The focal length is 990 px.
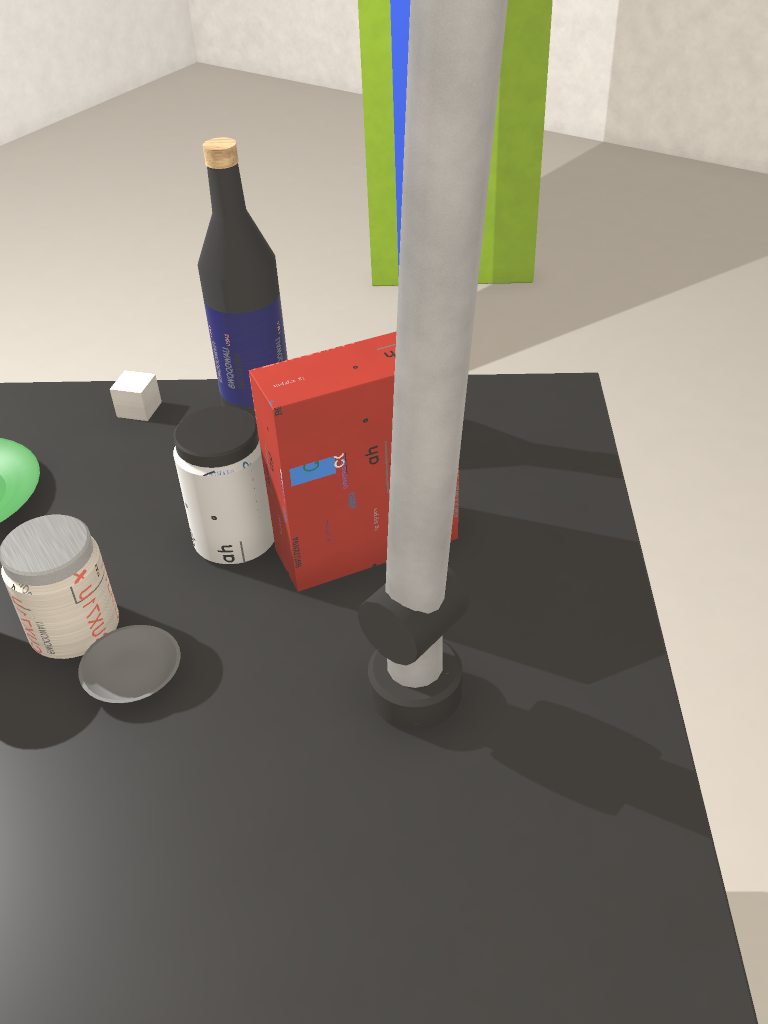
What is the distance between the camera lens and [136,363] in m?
2.810

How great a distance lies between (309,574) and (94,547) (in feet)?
0.607

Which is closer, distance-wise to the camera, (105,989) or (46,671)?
(105,989)

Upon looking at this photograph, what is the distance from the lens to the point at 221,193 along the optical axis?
908 mm

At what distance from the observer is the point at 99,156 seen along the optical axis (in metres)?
3.978

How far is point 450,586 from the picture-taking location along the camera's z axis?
0.719m

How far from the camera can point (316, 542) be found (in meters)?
0.858

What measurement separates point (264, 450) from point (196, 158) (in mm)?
3430

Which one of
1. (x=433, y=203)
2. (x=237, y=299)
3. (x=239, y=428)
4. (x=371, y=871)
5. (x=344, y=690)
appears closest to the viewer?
(x=433, y=203)

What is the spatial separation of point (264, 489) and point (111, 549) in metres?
0.170

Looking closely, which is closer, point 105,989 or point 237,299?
point 105,989

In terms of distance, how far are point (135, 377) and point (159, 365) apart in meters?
1.765

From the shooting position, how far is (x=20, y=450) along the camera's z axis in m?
1.034

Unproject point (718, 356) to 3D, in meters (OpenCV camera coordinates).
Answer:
(0.919, -0.427, 2.726)

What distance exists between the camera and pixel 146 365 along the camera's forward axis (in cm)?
280.1

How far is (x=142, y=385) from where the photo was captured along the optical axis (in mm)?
1079

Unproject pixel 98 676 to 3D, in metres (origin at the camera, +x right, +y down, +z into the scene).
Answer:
(-0.235, 0.135, 0.816)
